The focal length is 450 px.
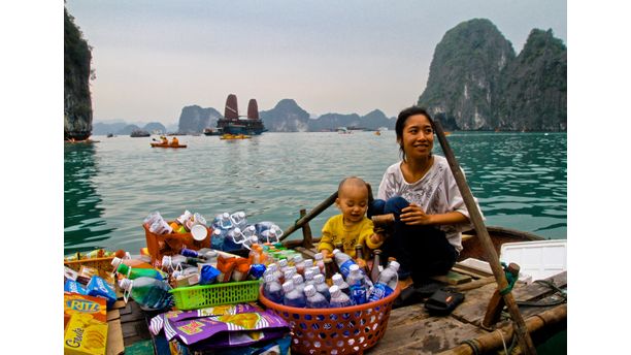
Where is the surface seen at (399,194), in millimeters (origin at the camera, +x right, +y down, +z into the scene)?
(583, 118, 3092)

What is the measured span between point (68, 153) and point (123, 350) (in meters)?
33.5

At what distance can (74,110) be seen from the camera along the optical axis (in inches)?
1793

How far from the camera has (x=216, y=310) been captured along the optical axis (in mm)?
2166

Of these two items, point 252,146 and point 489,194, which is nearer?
point 489,194

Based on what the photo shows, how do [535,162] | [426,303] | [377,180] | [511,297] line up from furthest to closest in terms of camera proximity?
[535,162] → [377,180] → [426,303] → [511,297]

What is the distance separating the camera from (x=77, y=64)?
151 ft

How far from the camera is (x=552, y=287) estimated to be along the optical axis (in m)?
2.85

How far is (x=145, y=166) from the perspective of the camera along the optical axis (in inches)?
899

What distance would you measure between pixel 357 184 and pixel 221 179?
16.7 metres

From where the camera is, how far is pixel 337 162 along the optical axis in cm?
2534

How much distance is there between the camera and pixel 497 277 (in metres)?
2.21

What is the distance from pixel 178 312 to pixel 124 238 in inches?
279

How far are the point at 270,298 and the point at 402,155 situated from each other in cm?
146

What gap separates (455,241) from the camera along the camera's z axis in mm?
2959

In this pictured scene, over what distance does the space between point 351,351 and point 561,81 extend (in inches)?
3431

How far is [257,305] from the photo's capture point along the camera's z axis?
224cm

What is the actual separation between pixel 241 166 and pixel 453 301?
2287cm

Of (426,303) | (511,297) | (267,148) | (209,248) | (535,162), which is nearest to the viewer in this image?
(511,297)

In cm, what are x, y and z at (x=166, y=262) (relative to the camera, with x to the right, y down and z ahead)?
(-97, 55, 290)

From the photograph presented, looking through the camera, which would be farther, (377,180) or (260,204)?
(377,180)

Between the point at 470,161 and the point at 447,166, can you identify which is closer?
the point at 447,166

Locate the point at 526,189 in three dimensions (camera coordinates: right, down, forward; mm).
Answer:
(6936, 390, 14648)
